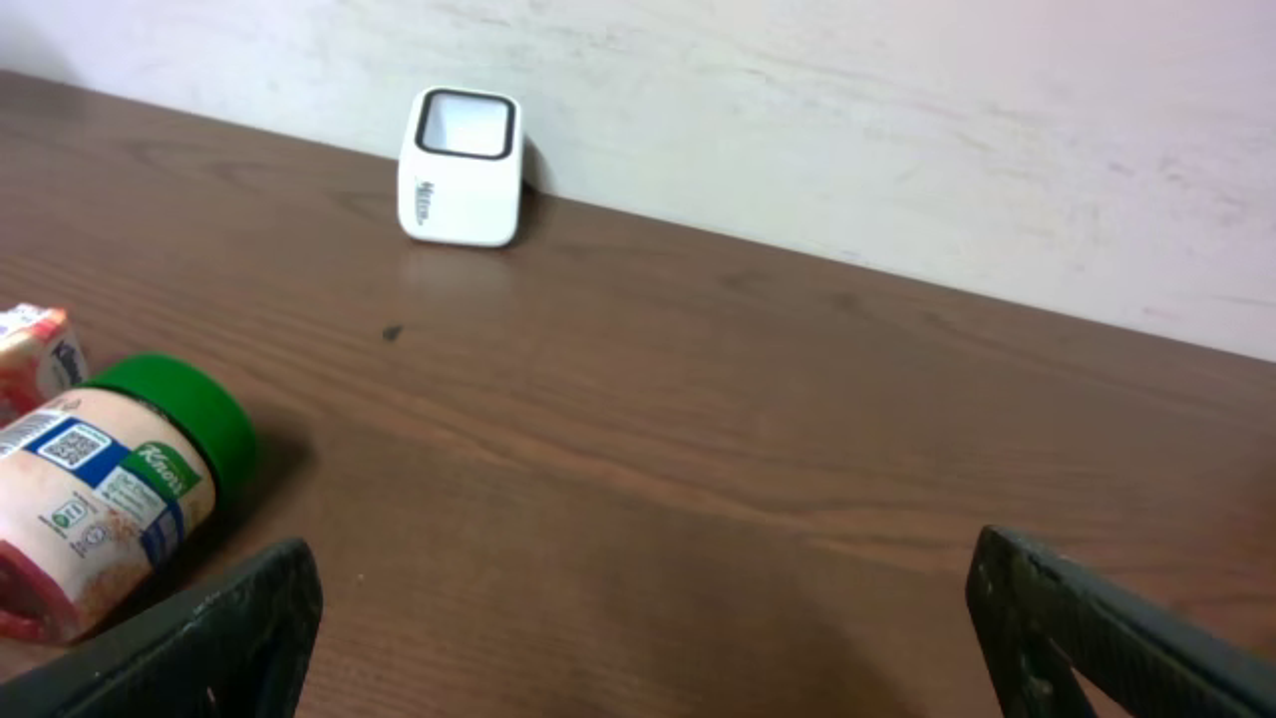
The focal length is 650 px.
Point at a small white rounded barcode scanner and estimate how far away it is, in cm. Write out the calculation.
Pixel: (463, 138)
Opposite edges: (399, 161), (520, 171)
Apparent size = sqrt((520 - 399)^2 + (171 - 161)^2) = 121 px
Actual size: about 8.6 cm
Distance = focal length * actual size / apparent size = 650 * 8.6 / 121 = 46.2 cm
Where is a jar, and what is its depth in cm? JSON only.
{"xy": [130, 455], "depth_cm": 21.2}
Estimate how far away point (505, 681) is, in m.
0.23
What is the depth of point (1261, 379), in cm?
52.0
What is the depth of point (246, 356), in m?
0.35
